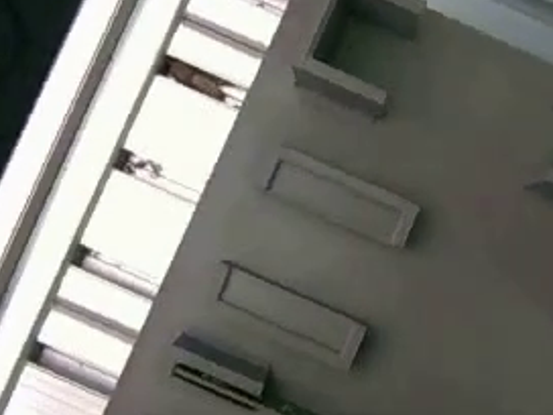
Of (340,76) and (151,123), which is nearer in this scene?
(340,76)

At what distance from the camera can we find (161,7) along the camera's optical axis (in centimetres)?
31.1

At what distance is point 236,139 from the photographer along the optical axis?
0.302 meters

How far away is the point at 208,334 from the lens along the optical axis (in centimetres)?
30.1

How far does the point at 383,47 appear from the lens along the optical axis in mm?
300

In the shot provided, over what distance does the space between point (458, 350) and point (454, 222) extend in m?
0.048

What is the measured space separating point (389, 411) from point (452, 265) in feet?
0.193

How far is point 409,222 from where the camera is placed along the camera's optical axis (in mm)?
287

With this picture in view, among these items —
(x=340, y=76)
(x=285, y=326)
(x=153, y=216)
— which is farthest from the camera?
(x=153, y=216)

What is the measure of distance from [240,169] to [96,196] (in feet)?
0.191

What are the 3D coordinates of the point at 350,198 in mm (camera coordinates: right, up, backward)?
(27, 3, -291)

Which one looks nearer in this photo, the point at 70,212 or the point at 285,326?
the point at 285,326

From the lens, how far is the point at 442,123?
29.8 cm

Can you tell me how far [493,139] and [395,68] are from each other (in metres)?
0.045

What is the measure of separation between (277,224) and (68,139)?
3.51 inches

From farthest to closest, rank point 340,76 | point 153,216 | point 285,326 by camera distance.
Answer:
point 153,216 → point 285,326 → point 340,76

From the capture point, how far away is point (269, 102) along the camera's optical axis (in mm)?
301

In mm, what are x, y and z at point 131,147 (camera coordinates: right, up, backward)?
(-55, 23, -313)

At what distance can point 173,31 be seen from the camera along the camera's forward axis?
1.024ft

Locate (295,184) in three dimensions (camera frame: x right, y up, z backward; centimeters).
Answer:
(0.7, 0.9, -29.2)

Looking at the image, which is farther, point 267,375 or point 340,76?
point 267,375

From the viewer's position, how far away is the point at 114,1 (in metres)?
0.312

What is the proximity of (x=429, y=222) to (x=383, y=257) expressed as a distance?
22 millimetres
